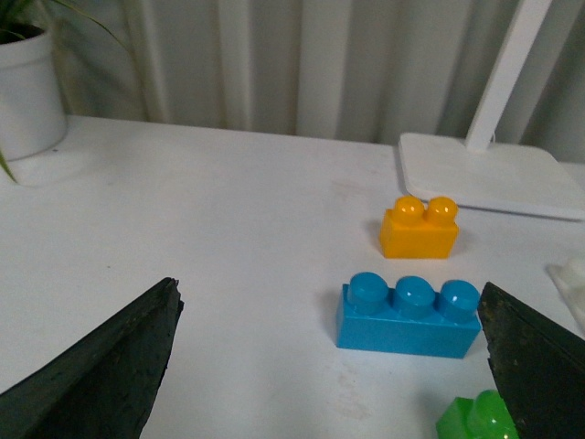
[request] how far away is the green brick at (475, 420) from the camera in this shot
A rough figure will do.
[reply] roughly 19 centimetres
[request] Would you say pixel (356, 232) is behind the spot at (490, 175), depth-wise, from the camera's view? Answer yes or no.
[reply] no
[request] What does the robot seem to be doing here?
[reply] Picking up or arranging toy bricks
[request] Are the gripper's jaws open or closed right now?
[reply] Open
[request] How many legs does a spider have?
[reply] Eight
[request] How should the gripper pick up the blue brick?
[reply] Grip its opposite sides firmly
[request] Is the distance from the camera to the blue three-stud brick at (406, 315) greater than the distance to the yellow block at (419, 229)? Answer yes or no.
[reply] no
